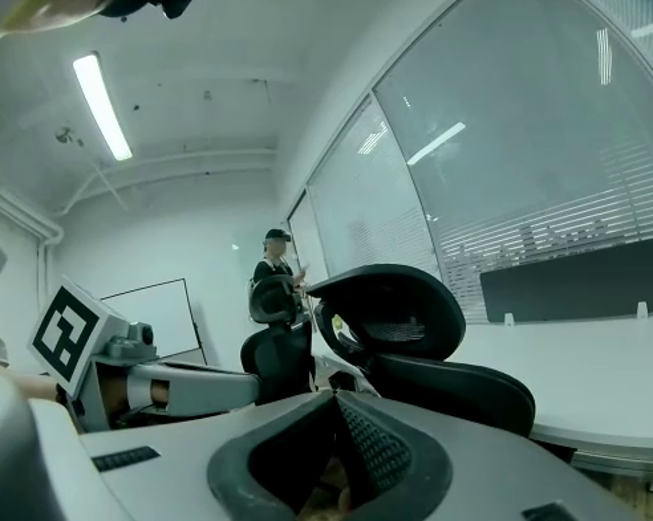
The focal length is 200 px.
**Question:** distance pixel (x=230, y=283) and pixel (x=357, y=175)
In meters, please. Round it.
**Answer:** 2.2 m

**Question:** distance camera pixel (x=467, y=218)
In meters, please. Round it.
**Answer:** 0.8 m

**Question:** camera to pixel (x=482, y=261) distance pls
In meters, please. Round it.
**Answer:** 0.8 m

**Question:** is the camera less than 2 m away from pixel (x=230, y=283)
**Answer:** no

**Question:** Estimate how far from the lens pixel (x=263, y=302) is. In meters, please. Round it.
**Answer:** 0.7 m

**Question:** Say which is nearer to the lens: pixel (x=319, y=169) or pixel (x=357, y=175).
**Answer:** pixel (x=357, y=175)

**Question:** I'm wondering how far pixel (x=467, y=218) is from pixel (x=263, y=302). In meters, please. Round it.
**Answer:** 1.0 m

